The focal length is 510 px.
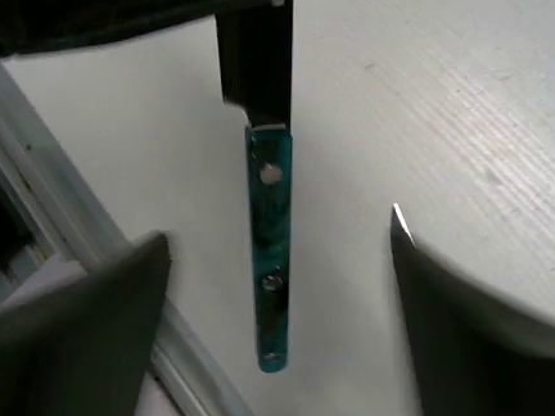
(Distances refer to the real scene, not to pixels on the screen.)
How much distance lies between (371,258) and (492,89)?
126 millimetres

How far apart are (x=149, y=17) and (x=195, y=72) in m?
0.276

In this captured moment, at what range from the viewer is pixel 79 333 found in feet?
0.276

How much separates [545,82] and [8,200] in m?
0.383

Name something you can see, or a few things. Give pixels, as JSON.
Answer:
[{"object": "teal handle", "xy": [270, 258]}]

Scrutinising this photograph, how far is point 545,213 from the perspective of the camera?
0.918 feet

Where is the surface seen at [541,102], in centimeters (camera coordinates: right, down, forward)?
(15.5, -6.2, 28.4)

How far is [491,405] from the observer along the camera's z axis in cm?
6.8

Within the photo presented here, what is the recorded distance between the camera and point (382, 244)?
0.307 meters

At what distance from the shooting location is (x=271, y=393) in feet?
1.059

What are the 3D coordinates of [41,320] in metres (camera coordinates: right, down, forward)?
(-0.039, 0.018, 0.085)

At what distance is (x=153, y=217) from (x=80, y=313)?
0.901ft

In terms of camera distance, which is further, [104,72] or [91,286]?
[104,72]

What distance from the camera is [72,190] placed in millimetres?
381

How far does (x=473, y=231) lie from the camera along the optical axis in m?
0.291

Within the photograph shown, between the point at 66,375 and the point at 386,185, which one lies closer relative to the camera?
the point at 66,375

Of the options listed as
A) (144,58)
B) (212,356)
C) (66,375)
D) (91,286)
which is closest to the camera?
(66,375)

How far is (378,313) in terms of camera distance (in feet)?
1.001
